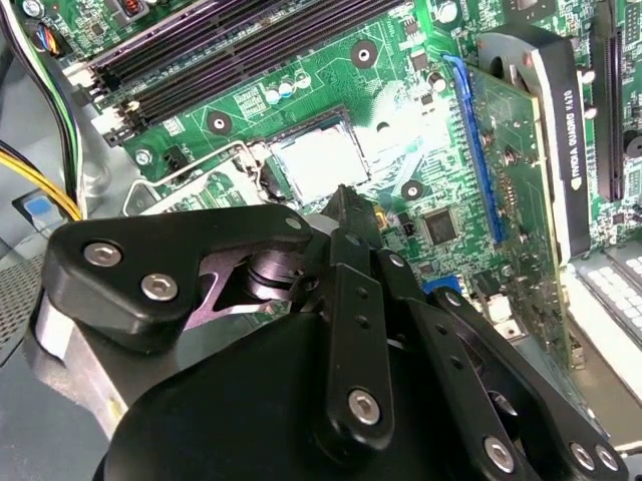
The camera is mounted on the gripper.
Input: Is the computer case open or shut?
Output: Open
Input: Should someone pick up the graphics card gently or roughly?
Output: Gently
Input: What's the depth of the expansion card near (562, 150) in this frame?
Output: It's roughly 13.0 centimetres from the lens.
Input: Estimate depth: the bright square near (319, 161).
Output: Somewhere near 19.9 centimetres.
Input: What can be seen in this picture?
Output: Black gripper, green circuit board, graphics card, memory slots, wires
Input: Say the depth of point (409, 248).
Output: Close to 23.6 centimetres.
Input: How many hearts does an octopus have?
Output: Three hearts
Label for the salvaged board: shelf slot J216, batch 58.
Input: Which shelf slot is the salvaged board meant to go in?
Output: The salvaged board should go in shelf slot J216.
